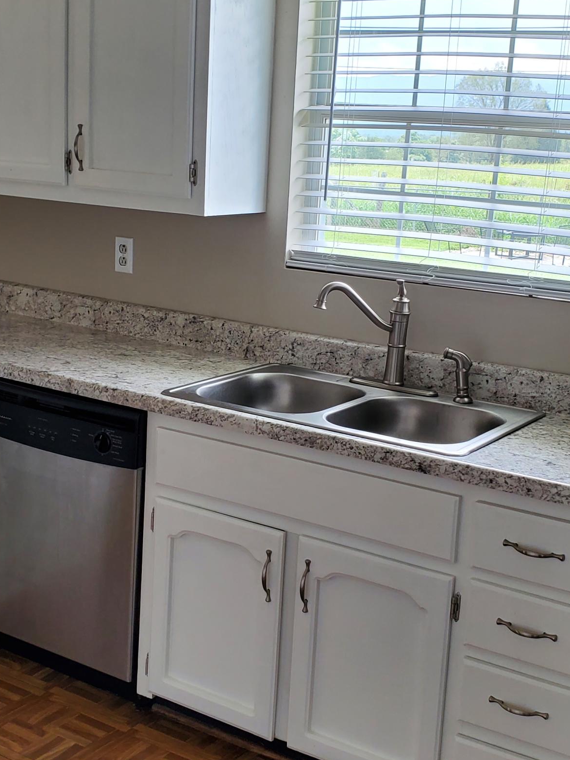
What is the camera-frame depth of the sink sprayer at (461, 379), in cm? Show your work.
Opposite edges: (455, 349), (467, 404)
Actual span across the view ≈ 14.5 cm
Span in the image = √((467 - 455)² + (404 - 349)²) = 56 px
Focal length ≈ 1090 px
Distance = focal length · actual span / span in the image = 1090 · 14.5 / 56 = 282.2 cm
